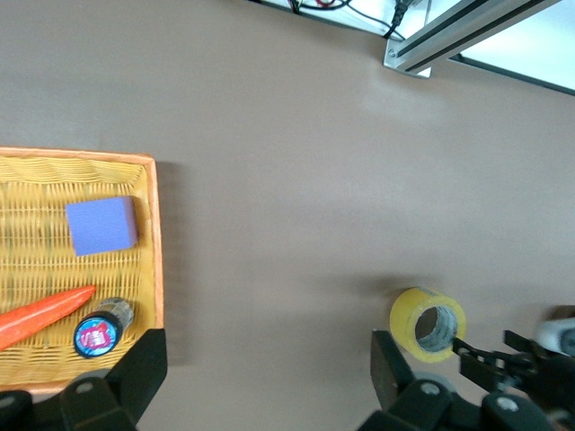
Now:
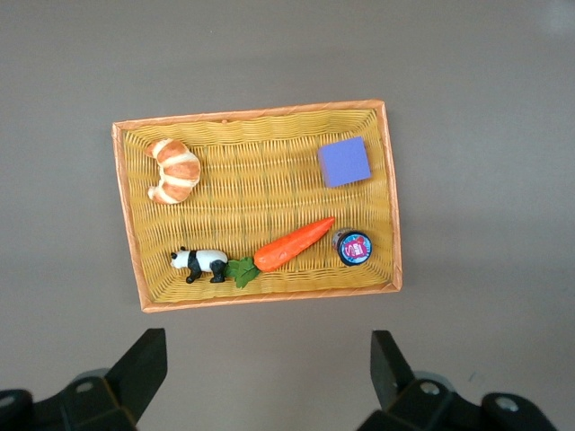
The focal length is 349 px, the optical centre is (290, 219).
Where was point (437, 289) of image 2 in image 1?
[223, 369]
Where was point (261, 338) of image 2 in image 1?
out of view
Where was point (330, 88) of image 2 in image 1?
[107, 128]
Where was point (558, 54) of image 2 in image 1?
[367, 129]
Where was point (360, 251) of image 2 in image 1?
[102, 341]
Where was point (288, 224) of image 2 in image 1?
[37, 288]
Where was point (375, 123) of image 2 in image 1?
[146, 182]
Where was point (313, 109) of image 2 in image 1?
[60, 156]
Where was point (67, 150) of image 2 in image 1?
out of view
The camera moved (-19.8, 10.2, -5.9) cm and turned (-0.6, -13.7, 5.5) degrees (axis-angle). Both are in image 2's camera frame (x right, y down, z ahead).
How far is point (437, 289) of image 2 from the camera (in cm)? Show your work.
Match in image 1: (223, 369)
Lens distortion: small
Corrected for the turn = (223, 369) rotated by (0.6, 13.7, -5.5) degrees = (321, 365)
Parallax in x = 321 - 437 = -116 px
Pixels from centre = 321 - 290 = 31 px
Depth = (focal length * move right - pixels from centre * move ahead) / parallax = (349 * (-19.8) - 31 * (-5.9)) / (-116) = (-6910.2 - (-182.9)) / (-116) = -6727.3 / (-116) = 58.0 cm
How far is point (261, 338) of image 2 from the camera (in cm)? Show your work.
Match in image 1: out of view, so can't triangulate
Depth: about 58.6 cm
